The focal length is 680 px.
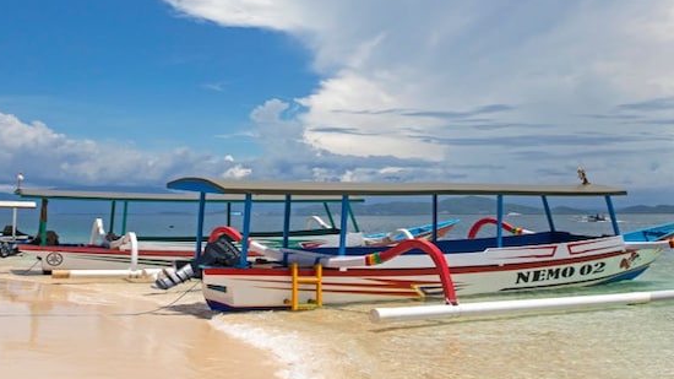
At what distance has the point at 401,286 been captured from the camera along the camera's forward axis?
15057 mm

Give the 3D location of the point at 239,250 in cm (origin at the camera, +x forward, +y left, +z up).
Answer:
(1477, 210, -132)

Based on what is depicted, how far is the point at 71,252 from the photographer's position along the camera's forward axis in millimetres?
21801

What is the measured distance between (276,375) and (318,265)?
546 cm

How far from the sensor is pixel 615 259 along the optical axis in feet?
62.0

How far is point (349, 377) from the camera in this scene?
8771 mm

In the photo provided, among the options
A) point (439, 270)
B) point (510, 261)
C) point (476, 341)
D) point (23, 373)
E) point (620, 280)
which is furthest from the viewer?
point (620, 280)

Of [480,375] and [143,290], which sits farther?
[143,290]

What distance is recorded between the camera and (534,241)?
20033mm

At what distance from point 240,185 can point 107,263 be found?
1017 centimetres

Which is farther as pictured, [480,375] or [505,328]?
[505,328]

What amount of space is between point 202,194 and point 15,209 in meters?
16.9

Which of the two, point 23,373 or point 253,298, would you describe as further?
point 253,298

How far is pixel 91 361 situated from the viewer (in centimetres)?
930

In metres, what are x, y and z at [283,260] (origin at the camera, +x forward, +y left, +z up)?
(14.59, 1.13, -1.51)

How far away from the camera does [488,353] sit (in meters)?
10.4

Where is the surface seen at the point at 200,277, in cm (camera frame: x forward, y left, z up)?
(1468, 292, -188)

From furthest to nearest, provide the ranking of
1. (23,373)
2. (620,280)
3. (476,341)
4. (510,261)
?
(620,280), (510,261), (476,341), (23,373)

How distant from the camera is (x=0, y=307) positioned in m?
14.6

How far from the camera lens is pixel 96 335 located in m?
11.3

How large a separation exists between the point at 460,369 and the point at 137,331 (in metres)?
5.60

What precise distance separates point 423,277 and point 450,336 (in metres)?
3.40

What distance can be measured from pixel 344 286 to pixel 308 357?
451 centimetres
